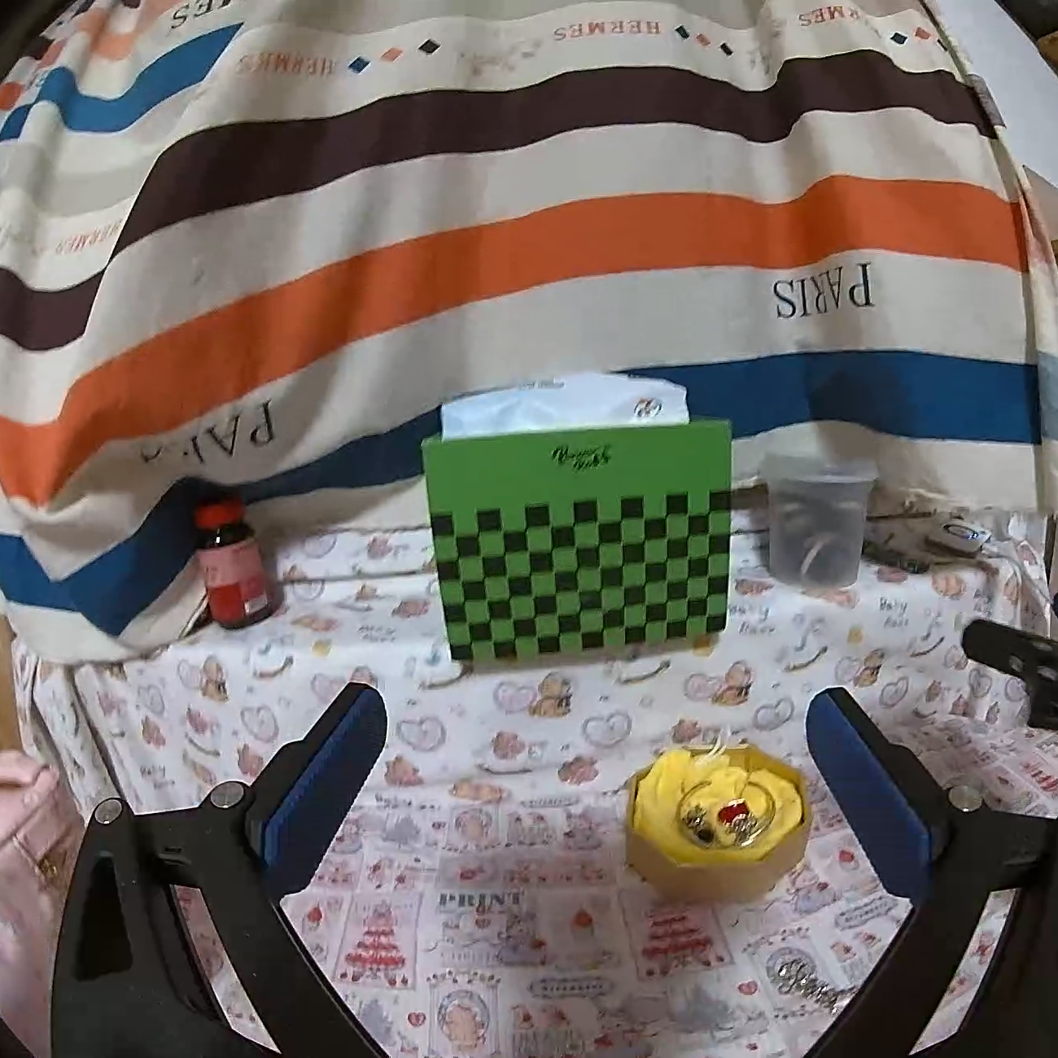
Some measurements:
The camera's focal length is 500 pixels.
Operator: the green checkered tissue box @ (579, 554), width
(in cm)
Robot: 17.2 centimetres
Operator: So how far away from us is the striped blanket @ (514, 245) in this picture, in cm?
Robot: 34.1 centimetres
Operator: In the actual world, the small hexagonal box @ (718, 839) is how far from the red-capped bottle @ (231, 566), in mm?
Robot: 405 millimetres
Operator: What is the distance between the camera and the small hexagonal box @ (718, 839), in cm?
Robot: 28.1 centimetres
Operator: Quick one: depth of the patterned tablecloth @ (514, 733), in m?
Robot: 0.328 metres
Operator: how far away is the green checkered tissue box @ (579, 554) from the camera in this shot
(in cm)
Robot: 28.0 centimetres
